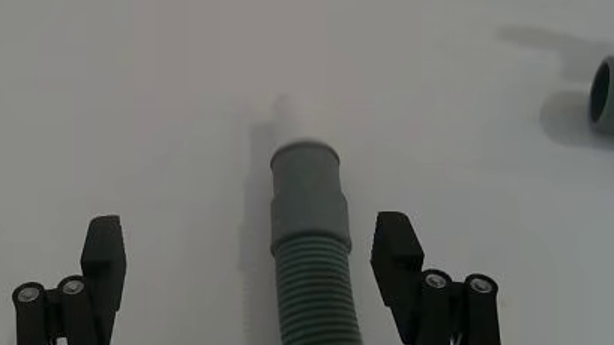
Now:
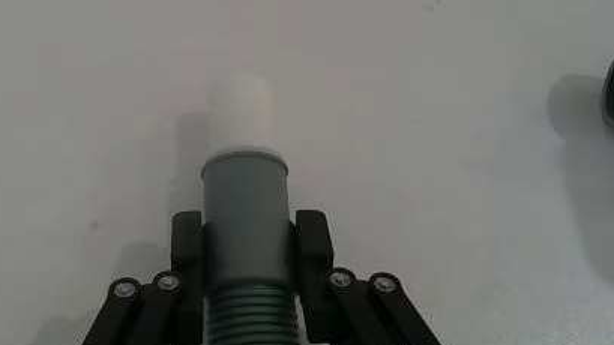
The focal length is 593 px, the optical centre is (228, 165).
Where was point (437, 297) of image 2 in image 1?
[439, 257]
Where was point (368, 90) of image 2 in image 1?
[386, 105]
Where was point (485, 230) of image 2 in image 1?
[482, 209]
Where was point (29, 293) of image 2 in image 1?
hidden
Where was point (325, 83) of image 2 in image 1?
[350, 100]
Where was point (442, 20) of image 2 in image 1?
[450, 52]
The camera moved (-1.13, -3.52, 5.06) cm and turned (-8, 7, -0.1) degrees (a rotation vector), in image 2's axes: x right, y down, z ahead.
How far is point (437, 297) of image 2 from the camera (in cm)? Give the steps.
In image 1: (439, 257)
Lens distortion: small
With the camera's turn undone = (439, 257) rotated by (8, -7, 0.1) degrees = (358, 172)
Disparity in y = 172 - 297 = -125 px
Pixels from centre = 172 - 165 = 7 px
Depth = (focal length * move down - pixels from centre * move ahead) / disparity = (593 * (-3.52) - 7 * 5.06) / (-125) = (-2087.36 - 35.42) / (-125) = -2122.78 / (-125) = 17.0 cm
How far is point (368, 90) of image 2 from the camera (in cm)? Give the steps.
In image 1: (386, 105)
Lens distortion: small
With the camera's turn undone = (386, 105) rotated by (8, -7, 0.1) degrees = (313, 22)
Disparity in y = 22 - 90 = -68 px
Pixels from centre = 22 - 165 = -143 px
Depth = (focal length * move down - pixels from centre * move ahead) / disparity = (593 * (-3.52) - (-143) * 5.06) / (-68) = (-2087.36 - (-723.58)) / (-68) = -1363.78 / (-68) = 20.1 cm
